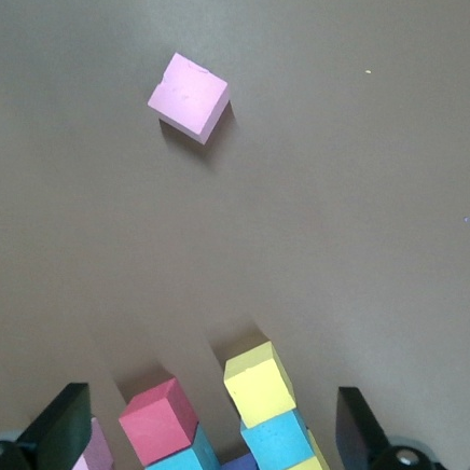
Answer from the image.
If a cover slid in from the right edge of the image, would the pink block near (x=190, y=99) be hidden after or before the light blue cube near (x=278, y=444)?

after

To slide the pink cube near (x=92, y=467) toward the centre of the photo, which side of it should you push on, left or right?

left

Tracing a straight line with your finger from the yellow cube near (x=257, y=381) toward the pink cube near (x=92, y=467), do you move left or right?

left

If the wrist camera were aimed at the light blue cube near (x=278, y=444), which way should it pan to aim at the pink block near (x=190, y=99), right or left?

left

